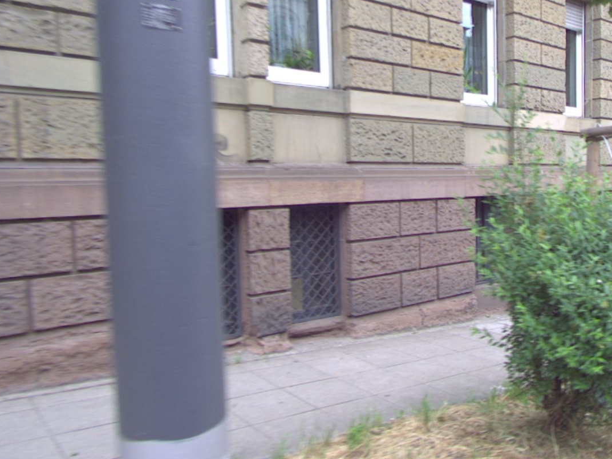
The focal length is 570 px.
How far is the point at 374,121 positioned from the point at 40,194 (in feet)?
10.7

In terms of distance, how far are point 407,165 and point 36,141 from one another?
11.9 feet

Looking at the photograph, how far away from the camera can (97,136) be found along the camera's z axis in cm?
451

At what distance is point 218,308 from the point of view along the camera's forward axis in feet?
18.7

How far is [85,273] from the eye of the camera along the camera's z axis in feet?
14.6

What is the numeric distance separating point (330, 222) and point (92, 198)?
2.52 metres

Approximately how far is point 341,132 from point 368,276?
1480 mm

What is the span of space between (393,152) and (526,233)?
3.48m

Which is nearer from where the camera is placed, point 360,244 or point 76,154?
point 76,154

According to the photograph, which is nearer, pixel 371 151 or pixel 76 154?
pixel 76 154

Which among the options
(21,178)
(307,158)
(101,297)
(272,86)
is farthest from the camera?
(307,158)

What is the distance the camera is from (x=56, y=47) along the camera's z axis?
14.3 feet

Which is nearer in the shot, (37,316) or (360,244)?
(37,316)

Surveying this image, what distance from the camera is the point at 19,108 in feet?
13.9

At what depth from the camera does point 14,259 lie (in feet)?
13.7

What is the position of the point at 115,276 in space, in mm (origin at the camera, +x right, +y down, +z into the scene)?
(-1428, 342, 4527)

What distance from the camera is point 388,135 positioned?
6.11 metres

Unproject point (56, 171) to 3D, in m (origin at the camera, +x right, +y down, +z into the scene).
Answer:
(-1.77, -0.40, 4.33)

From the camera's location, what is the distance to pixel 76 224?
4.41 m

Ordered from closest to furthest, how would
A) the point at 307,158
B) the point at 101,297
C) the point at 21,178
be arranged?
the point at 21,178, the point at 101,297, the point at 307,158

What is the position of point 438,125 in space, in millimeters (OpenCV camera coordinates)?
(1566, -1186, 6522)

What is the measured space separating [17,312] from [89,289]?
1.54 feet

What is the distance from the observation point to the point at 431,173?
632cm
